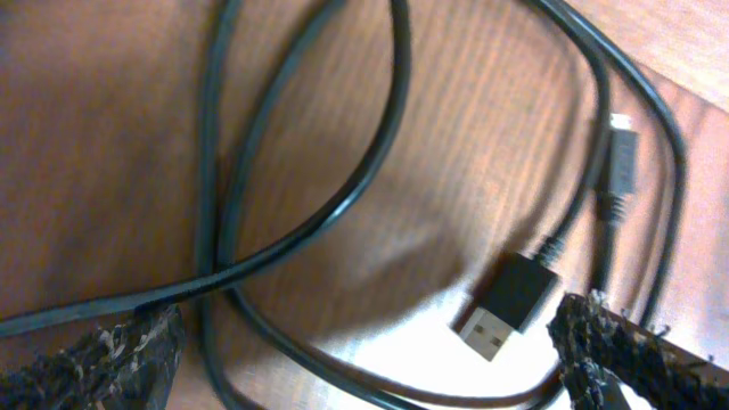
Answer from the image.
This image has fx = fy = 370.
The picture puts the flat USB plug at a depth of 11.6 cm.
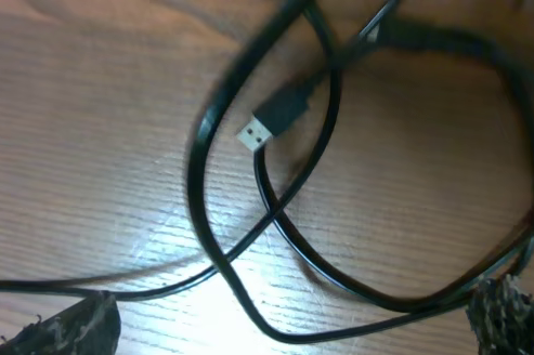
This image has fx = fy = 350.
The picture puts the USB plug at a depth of 16.0 cm.
